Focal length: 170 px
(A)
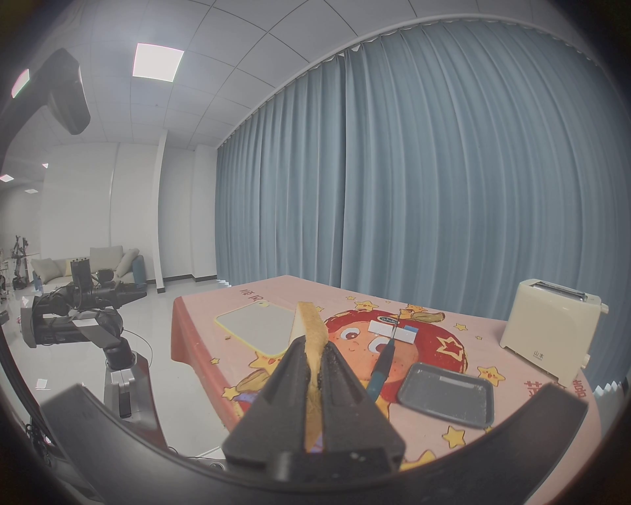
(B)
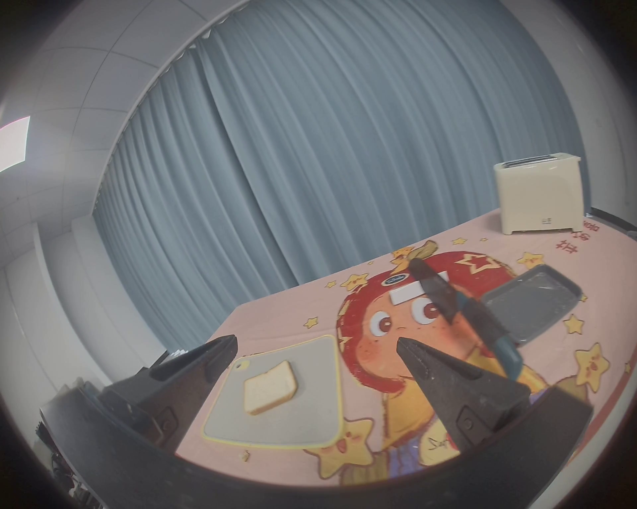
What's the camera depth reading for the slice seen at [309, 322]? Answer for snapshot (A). Approx. 9.7 cm.
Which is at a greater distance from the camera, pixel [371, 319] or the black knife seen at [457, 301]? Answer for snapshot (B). Pixel [371, 319].
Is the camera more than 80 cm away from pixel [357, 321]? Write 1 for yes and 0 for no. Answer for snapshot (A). 0
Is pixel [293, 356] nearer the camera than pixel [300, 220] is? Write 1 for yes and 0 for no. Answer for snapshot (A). 1
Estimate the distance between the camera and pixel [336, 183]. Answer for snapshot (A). Approx. 123.3 cm.
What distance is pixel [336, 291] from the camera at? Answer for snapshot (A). Approx. 68.8 cm.
